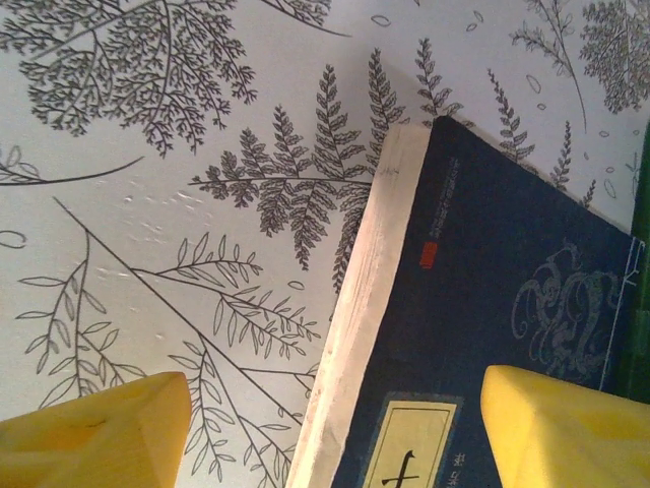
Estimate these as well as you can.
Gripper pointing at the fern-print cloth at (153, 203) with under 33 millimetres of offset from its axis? No
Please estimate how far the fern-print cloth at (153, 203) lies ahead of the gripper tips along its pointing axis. 3 centimetres
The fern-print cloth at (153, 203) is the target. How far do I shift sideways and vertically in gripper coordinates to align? Left 5 centimetres / up 4 centimetres
